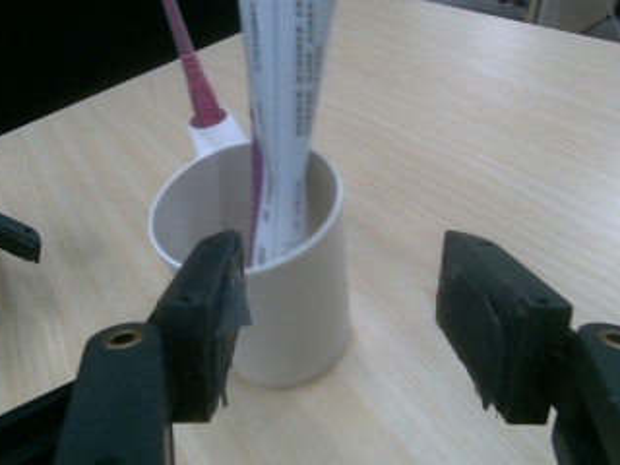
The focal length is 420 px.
distance from camera to the cup located at column 281, row 291? I need it in cm.
Answer: Roughly 14.8cm
If you stretched a string from the point at column 26, row 334 straight to the point at column 564, row 210, how long would it be? I need it in cm.
Answer: Roughly 34.3cm
Check whether the distance from the camera to the point at column 336, row 336 is below 42cm. Answer yes or no.
Answer: Yes
Work out how far the point at column 613, row 35 is from the camera's viewpoint. I need it in cm.
Answer: Roughly 183.2cm
Which one is deeper in the image, the point at column 510, row 132 or the point at column 564, row 210?
Answer: The point at column 510, row 132
How far is the point at column 301, row 254 from where the picture was taken? I need it in cm.
Answer: Roughly 14.0cm
Let me know whether the point at column 570, row 247 is farther from the camera than 50cm. Answer yes or no.
Answer: No
